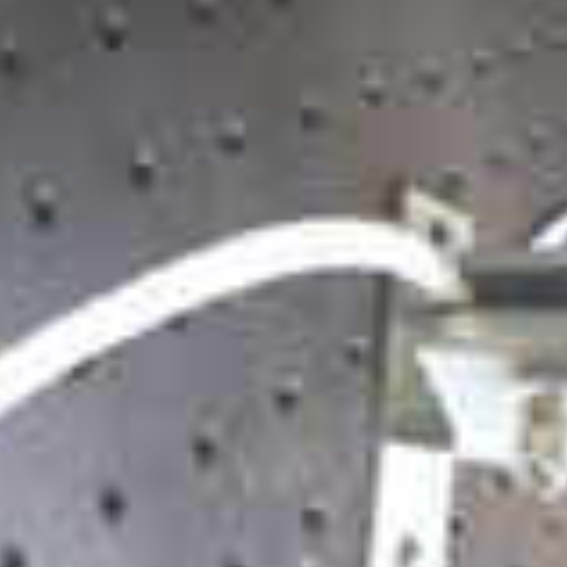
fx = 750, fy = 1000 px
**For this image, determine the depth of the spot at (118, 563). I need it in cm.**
15.9 centimetres

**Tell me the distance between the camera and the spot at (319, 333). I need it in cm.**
19.4 centimetres

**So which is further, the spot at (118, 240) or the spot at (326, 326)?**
the spot at (326, 326)

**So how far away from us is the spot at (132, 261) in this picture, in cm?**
16.5 centimetres

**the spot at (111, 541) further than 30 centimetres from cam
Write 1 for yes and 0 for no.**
0

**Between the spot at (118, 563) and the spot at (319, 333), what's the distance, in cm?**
6.8 centimetres

